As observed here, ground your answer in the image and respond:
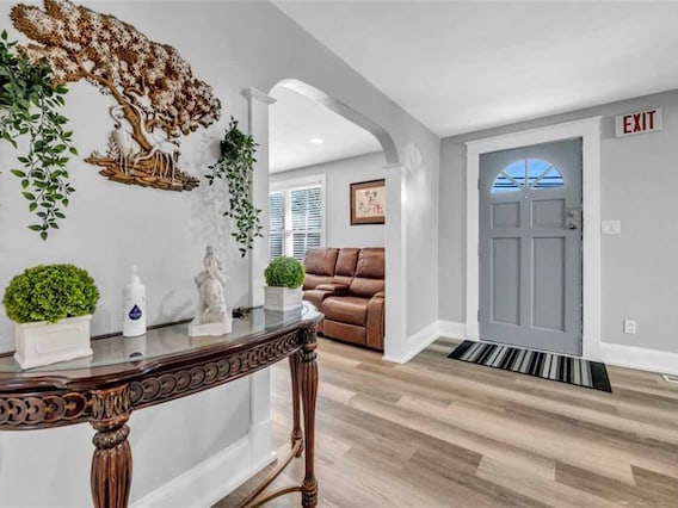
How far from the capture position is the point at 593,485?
158 cm

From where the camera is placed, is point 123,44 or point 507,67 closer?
point 123,44

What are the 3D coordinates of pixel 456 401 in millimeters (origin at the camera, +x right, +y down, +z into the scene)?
(815, 1030, 2385)

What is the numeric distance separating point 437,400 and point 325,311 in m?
1.73

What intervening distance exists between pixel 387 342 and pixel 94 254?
2617mm

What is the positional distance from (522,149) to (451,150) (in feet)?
2.31

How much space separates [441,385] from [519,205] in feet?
6.51

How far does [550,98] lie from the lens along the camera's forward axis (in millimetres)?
2923

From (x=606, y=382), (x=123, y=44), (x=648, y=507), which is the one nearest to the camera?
(x=123, y=44)

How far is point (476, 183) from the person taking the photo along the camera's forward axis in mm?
3675

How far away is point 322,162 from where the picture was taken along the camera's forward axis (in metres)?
5.06

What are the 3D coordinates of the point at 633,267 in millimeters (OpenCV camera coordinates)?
(2521, 118, 3003)

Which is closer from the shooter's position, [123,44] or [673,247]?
[123,44]

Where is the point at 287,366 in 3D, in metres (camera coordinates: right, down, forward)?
(-0.48, 1.03, 3.03)

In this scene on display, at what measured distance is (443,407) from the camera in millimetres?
2293

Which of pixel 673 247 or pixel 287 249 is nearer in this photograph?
pixel 673 247

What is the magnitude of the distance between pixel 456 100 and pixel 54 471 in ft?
11.0

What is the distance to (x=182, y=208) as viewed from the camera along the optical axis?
4.39 ft

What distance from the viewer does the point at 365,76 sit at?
2.47 meters

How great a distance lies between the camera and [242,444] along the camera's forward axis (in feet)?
5.11

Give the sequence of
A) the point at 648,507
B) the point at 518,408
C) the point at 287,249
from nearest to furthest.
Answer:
the point at 648,507, the point at 518,408, the point at 287,249

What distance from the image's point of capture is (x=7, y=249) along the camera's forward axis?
910 millimetres

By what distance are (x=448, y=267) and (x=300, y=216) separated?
255 cm
